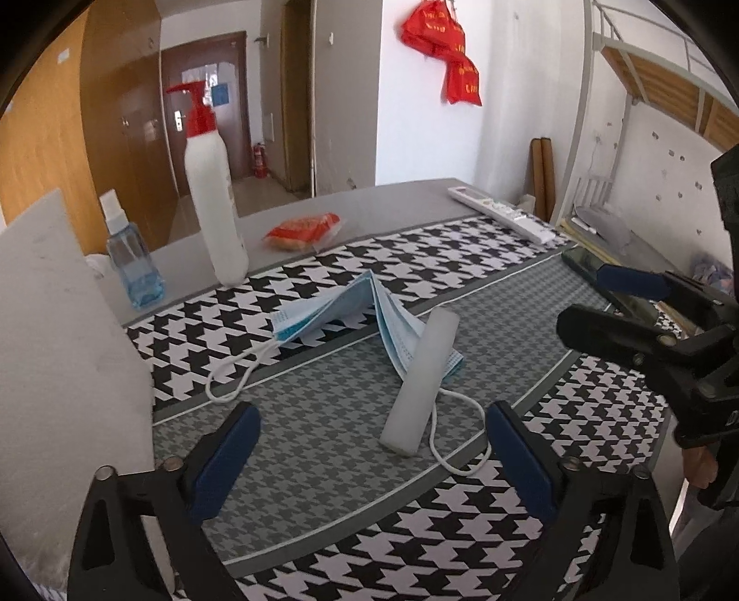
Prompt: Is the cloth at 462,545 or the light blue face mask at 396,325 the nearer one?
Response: The cloth, it seems.

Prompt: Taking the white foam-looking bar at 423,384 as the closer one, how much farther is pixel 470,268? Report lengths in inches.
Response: My estimate is 4.6 inches.

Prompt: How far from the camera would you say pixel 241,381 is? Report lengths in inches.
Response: Pixel 241,381 sits about 7.0 inches away.

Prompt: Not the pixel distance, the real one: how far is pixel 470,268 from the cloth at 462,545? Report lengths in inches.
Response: My estimate is 10.0 inches.

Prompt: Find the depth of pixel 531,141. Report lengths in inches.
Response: Around 61.4 inches.

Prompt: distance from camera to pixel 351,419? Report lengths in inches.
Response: Roughly 6.5 inches.

